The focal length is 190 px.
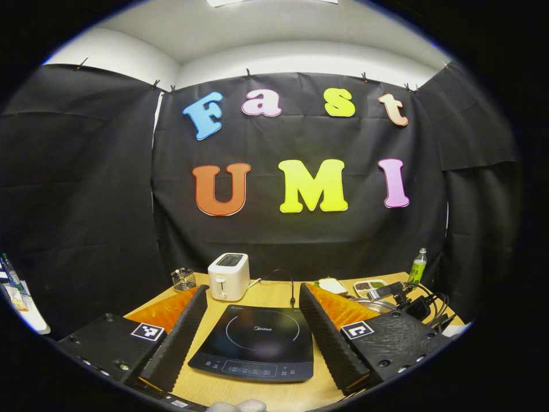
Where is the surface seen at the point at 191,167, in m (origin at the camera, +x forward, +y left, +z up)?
(0.837, 0.413, 0.221)

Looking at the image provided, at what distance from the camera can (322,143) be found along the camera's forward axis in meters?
0.827

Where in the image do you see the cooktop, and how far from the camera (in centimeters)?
(257, 343), 31.0 centimeters

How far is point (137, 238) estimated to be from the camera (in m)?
0.680

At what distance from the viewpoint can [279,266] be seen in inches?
32.75

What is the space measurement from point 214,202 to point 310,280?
64.0 cm

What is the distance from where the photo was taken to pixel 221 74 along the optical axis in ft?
2.901

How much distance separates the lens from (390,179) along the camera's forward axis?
2.587ft

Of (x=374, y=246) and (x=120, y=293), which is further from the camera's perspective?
(x=374, y=246)

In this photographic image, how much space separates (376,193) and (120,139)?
127.0cm

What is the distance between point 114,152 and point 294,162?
0.855m

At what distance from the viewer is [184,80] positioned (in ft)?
2.926

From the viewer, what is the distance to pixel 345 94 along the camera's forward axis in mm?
816

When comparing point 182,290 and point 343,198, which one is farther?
point 343,198

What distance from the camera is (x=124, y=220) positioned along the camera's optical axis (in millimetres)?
618

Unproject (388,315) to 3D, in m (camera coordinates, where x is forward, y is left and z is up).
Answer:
(0.068, -0.065, -0.067)

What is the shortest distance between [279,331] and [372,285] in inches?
17.65
